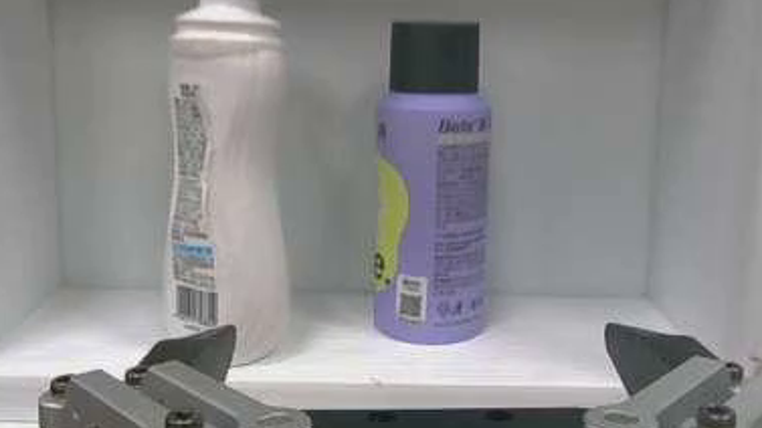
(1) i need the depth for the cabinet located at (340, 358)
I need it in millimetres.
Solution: 289 millimetres from the camera.
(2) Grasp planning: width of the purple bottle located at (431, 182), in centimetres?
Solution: Just about 4.1 centimetres.
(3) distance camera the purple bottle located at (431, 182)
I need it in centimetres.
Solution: Maybe 29.1 centimetres.
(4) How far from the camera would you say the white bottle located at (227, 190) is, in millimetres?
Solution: Roughly 269 millimetres from the viewpoint.
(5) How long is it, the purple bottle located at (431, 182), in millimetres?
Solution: Maybe 120 millimetres.
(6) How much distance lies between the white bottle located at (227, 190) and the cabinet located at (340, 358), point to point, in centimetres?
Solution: I get 7.5 centimetres.
